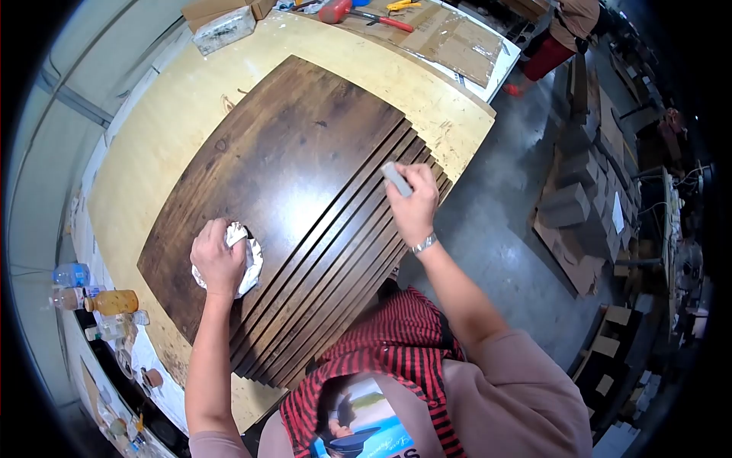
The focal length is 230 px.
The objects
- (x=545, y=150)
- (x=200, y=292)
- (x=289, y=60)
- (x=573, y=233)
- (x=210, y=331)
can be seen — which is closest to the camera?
(x=210, y=331)

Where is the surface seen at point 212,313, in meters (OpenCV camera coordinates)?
(-0.222, 0.133, 0.274)

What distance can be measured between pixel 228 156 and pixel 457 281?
0.441 m

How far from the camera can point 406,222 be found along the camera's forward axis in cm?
33.8

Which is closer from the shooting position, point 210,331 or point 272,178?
point 210,331

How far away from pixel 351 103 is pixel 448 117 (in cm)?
27.1

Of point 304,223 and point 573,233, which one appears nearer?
point 304,223

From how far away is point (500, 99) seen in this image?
1.351 metres

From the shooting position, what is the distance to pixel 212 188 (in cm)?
35.1

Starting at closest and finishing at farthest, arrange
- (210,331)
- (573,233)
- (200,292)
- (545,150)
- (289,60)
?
(210,331) < (200,292) < (289,60) < (573,233) < (545,150)

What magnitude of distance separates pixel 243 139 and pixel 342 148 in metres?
0.188

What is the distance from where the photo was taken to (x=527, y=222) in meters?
1.313

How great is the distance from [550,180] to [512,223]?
41.2cm

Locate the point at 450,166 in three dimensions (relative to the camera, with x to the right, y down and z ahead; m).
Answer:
(0.199, -0.131, 0.497)

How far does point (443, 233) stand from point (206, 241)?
1.291 m

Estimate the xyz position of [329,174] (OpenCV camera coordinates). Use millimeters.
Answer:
(-54, -77, 359)

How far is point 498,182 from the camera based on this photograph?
52.88 inches

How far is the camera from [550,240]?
120.3 cm

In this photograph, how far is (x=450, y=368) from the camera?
0.734 feet

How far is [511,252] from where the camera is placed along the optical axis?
1.311 metres

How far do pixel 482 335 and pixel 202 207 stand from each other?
517 millimetres

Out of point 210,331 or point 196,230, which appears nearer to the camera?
point 210,331

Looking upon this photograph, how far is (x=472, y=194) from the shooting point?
52.87 inches
